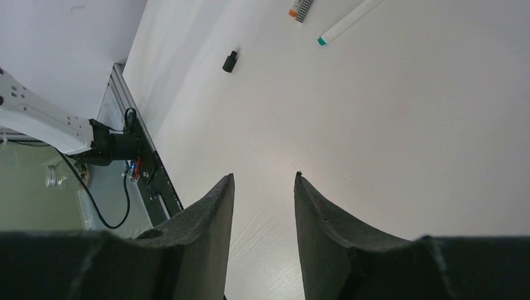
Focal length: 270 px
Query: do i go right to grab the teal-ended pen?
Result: yes
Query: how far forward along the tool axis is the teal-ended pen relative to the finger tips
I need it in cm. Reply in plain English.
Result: Around 22.1 cm to go.
